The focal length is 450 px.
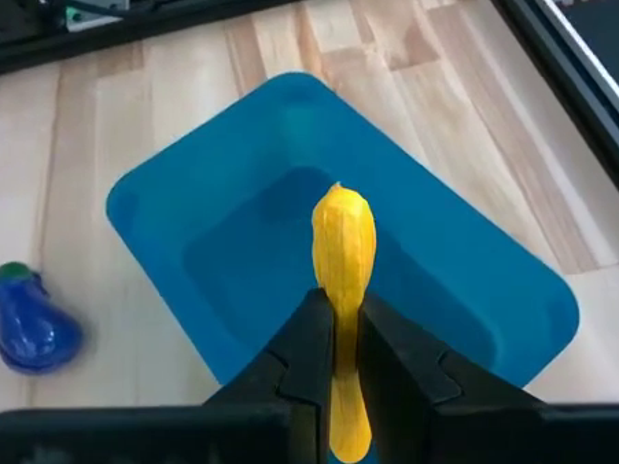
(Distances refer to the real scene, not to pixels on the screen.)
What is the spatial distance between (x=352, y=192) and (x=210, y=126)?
0.14 metres

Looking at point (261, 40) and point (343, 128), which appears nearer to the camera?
point (343, 128)

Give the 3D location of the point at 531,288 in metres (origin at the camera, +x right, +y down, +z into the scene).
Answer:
(0.093, 0.024, 0.186)

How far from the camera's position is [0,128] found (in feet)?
1.12

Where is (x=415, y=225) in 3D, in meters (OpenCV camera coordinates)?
(0.056, -0.003, 0.238)

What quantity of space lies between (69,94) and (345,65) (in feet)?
0.71

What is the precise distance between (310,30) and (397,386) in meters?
0.34

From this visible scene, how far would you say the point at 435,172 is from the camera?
0.916 feet

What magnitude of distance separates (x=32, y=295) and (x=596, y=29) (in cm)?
174.8

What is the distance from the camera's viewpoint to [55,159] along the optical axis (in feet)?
1.05

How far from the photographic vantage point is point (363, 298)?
10.0 cm

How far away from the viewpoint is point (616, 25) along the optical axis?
143.3 cm

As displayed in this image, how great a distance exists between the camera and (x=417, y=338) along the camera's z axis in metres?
0.08

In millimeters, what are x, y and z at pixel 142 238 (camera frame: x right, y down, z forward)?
(-86, 3, 229)

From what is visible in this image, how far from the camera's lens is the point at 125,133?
32.5 cm

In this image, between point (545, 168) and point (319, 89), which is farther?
point (545, 168)

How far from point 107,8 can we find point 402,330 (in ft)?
1.23

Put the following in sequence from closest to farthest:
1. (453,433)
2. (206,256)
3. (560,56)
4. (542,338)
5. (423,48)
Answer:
(453,433)
(542,338)
(206,256)
(560,56)
(423,48)

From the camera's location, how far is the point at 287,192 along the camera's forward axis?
0.28 meters

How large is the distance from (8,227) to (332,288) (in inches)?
11.17

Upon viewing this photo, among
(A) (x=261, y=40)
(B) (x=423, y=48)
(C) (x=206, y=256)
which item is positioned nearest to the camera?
(C) (x=206, y=256)

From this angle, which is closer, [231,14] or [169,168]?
[169,168]

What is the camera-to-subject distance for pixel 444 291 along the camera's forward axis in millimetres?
242
